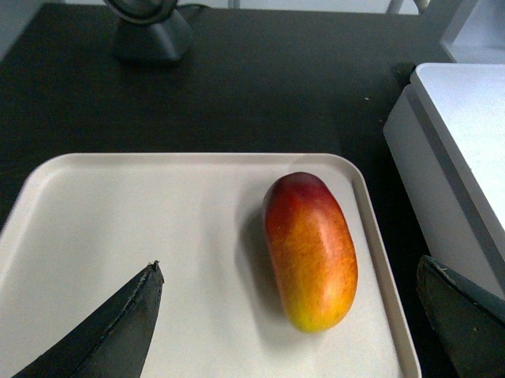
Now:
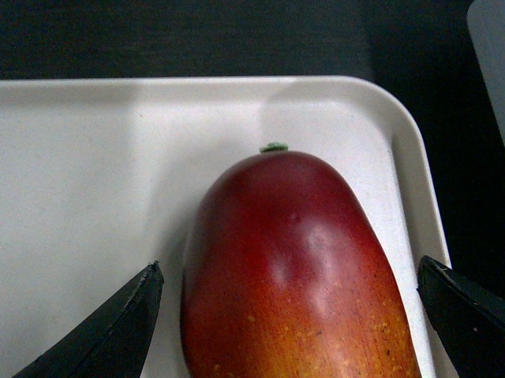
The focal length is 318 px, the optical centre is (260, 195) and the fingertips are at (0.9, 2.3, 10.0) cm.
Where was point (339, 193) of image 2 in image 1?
[324, 187]
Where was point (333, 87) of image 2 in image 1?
[322, 158]
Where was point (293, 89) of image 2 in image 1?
[303, 159]
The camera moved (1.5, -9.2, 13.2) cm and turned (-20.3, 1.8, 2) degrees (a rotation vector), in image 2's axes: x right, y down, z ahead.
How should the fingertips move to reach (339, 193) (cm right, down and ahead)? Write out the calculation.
In image 1: (324, 187)
Lens distortion: small
Corrected for the turn = (324, 187) rotated by (20.3, -1.8, -2) degrees = (316, 66)
Parallax in y = 66 - 193 = -127 px
Pixels from centre = 66 - 195 = -129 px
Depth = (focal length · move down - pixels from centre · move ahead) / parallax = (318 · (-9.2) - (-129) · 13.2) / (-127) = (-2925.6 - (-1702.8)) / (-127) = -1222.8 / (-127) = 9.6 cm
Right of the camera = (x - centre x) · depth / focal length = (339 - 260) · 9.6 / 318 = 2.4 cm
Down from the camera = (y - centre y) · depth / focal length = (193 - 195) · 9.6 / 318 = -0.1 cm
From the fingertips = (right, down, depth) - fingertips = (2.4, -0.1, 9.6) - (0.9, 2.3, 10.0) = (1.5, -2.4, -0.4) cm
Would closing now pinch that exact spot? no
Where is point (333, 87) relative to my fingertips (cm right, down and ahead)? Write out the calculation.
In image 1: (322, 158)
Lens distortion: small
Corrected for the turn = (322, 158) rotated by (20.3, -1.8, -2) degrees = (314, 32)
Parallax in y = 32 - 87 = -55 px
Pixels from centre = 32 - 195 = -163 px
Depth = (focal length · move down - pixels from centre · move ahead) / parallax = (318 · (-9.2) - (-163) · 13.2) / (-55) = (-2925.6 - (-2151.6)) / (-55) = -774 / (-55) = 14.1 cm
Right of the camera = (x - centre x) · depth / focal length = (333 - 260) · 14.1 / 318 = 3.2 cm
Down from the camera = (y - centre y) · depth / focal length = (87 - 195) · 14.1 / 318 = -4.8 cm
From the fingertips = (right, down, depth) - fingertips = (3.2, -4.8, 14.1) - (0.9, 2.3, 10.0) = (2.3, -7.1, 4.1) cm
Would closing now pinch that exact spot? no
